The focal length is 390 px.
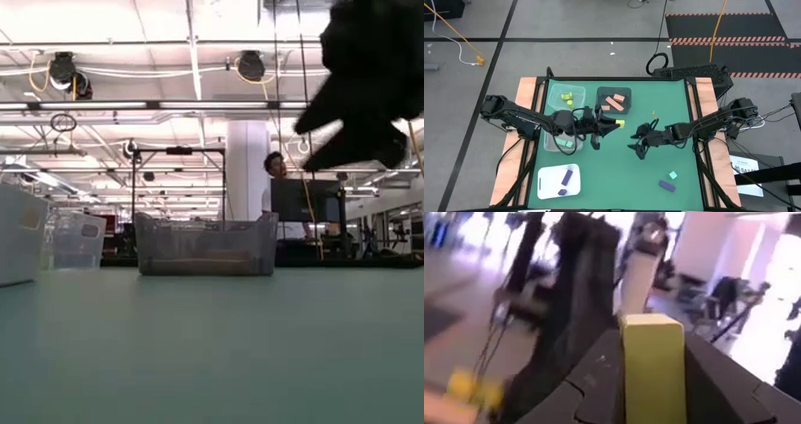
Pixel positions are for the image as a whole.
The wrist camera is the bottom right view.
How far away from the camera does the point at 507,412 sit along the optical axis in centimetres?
56.1

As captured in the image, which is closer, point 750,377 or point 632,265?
point 750,377

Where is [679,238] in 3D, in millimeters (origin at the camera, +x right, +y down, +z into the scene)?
(835, -999, 4793)

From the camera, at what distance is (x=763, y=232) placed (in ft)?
15.332

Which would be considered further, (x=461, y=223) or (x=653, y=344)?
(x=461, y=223)

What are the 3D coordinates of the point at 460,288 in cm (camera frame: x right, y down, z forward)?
(-172.0, -33.3, 432.4)

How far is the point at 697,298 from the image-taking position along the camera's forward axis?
4.823 meters

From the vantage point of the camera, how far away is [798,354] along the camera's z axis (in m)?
0.551

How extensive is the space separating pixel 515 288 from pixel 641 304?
364mm

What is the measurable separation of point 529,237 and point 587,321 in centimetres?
77.0

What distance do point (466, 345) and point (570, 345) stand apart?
2.901 metres

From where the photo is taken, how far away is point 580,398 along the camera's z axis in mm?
68

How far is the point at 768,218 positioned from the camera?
464.5 centimetres

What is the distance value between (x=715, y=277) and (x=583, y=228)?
14.969 feet

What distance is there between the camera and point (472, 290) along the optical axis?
447.3 centimetres

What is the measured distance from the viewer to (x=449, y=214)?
488.6 centimetres

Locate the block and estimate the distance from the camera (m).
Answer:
(653,380), 0.091 m

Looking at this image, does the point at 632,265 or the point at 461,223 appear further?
the point at 461,223
